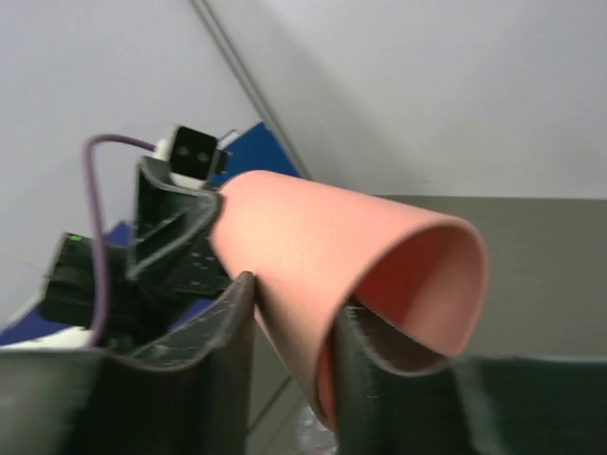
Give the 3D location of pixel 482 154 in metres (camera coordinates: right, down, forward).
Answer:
(0.323, -0.137, 0.666)

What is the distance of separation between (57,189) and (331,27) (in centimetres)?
57.0

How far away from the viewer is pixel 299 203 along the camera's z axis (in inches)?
5.90

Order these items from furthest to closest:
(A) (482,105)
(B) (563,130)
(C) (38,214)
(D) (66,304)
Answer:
(C) (38,214)
(A) (482,105)
(B) (563,130)
(D) (66,304)

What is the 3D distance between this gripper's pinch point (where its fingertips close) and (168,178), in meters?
0.159

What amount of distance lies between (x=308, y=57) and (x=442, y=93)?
0.277 metres

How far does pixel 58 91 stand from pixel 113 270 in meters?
0.521

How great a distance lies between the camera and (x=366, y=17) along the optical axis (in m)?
0.611

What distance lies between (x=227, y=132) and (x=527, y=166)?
620 millimetres

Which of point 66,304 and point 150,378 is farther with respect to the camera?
point 66,304

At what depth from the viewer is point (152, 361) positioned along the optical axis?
2.57 inches

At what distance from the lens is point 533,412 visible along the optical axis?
0.031 metres

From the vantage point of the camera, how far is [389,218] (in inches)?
4.72

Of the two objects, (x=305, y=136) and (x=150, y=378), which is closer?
(x=150, y=378)

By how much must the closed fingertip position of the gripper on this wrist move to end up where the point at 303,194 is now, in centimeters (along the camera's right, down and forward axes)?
(0.3, -3.5, 0.8)

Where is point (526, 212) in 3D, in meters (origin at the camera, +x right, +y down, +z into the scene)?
(0.391, -0.031, 0.645)

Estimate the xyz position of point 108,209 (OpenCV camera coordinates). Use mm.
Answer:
(-377, -42, 714)

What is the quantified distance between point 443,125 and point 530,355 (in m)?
0.406

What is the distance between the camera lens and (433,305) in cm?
15.9

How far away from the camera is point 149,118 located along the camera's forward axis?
2.453 feet

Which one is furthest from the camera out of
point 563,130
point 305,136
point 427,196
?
point 305,136

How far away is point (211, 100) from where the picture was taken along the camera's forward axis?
830 millimetres

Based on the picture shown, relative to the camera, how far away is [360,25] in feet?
2.055

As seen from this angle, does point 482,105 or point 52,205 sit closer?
point 482,105

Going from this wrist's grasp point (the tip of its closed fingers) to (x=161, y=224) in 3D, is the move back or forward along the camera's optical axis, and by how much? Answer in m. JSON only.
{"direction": "forward", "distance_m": 0.099}

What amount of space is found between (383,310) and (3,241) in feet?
2.292

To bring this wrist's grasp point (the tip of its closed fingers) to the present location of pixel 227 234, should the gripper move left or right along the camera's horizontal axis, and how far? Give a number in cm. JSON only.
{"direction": "left", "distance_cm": 3.3}
